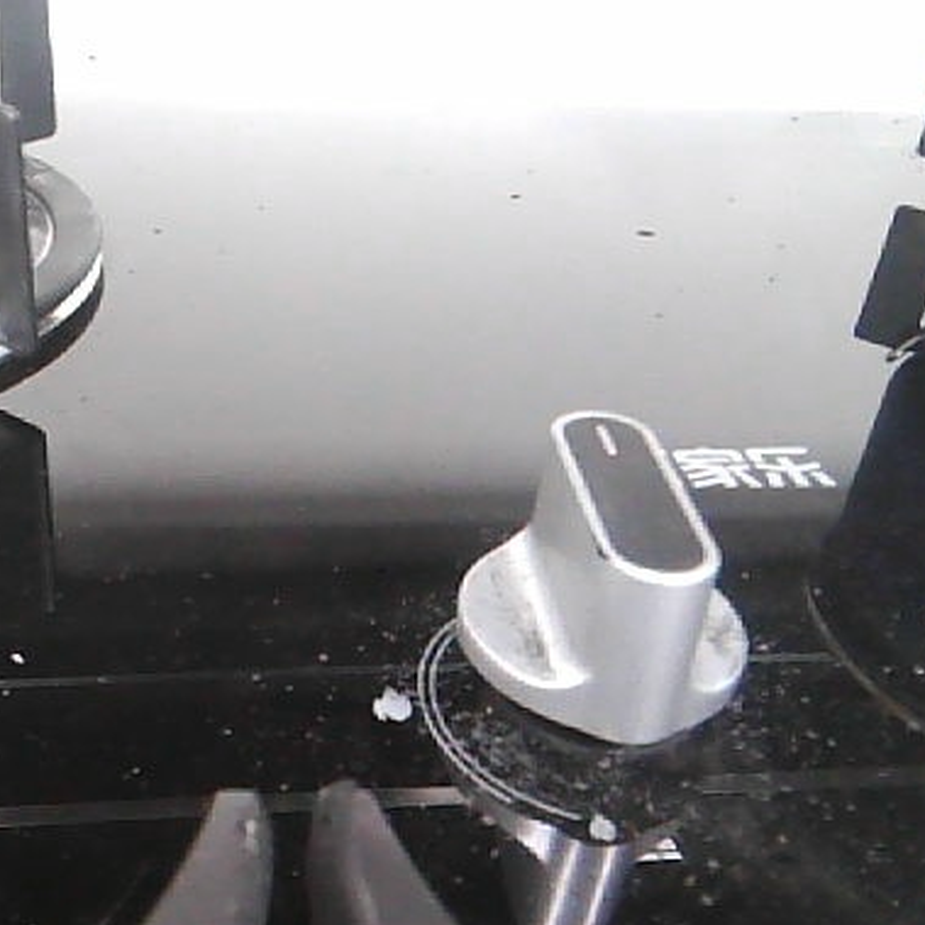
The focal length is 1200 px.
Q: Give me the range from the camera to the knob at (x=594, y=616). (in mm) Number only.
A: 171
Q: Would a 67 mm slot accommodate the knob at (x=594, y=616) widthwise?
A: yes
